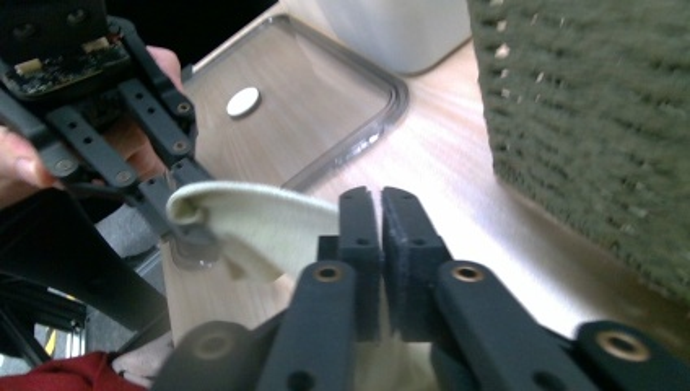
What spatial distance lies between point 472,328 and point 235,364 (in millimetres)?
35

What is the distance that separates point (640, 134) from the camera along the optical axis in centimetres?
9.4

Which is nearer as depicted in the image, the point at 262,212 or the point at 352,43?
the point at 262,212

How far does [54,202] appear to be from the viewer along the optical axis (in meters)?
0.348

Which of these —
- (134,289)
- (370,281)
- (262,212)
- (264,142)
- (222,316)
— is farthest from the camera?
(134,289)

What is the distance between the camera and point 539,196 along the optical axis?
0.156 meters

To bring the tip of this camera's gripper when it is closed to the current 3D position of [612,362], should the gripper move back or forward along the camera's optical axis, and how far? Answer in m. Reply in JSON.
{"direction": "back", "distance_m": 0.064}

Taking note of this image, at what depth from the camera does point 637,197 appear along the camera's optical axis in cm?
10.9

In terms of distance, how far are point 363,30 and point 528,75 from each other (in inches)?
6.44

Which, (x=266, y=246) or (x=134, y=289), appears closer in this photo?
(x=266, y=246)

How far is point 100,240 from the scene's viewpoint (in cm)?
40.6

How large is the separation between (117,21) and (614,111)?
21.2 cm

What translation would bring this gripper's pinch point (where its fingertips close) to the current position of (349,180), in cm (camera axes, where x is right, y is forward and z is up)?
(-0.6, 11.3, 1.5)

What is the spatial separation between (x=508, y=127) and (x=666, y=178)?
0.057 m

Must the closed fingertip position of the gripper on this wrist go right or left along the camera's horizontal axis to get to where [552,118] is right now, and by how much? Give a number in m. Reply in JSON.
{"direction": "right", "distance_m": 0.062}

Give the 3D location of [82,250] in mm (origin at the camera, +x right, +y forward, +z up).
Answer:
(-290, 389, -62)

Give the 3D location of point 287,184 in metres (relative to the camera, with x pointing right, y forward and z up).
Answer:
(-0.039, 0.245, 0.006)

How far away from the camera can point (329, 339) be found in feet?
0.163

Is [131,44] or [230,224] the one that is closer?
[230,224]

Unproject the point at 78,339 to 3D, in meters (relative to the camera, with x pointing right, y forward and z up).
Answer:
(-0.963, 1.272, -0.528)

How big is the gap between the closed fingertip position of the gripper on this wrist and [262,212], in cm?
3.8

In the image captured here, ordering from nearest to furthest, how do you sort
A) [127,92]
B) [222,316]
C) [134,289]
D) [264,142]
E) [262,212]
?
[262,212]
[127,92]
[222,316]
[264,142]
[134,289]

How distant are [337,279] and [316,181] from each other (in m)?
0.175

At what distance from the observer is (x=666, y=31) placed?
2.90 inches

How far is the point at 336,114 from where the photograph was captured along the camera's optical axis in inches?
10.51

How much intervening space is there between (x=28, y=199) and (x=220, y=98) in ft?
0.665

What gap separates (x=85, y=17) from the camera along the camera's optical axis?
0.153 m
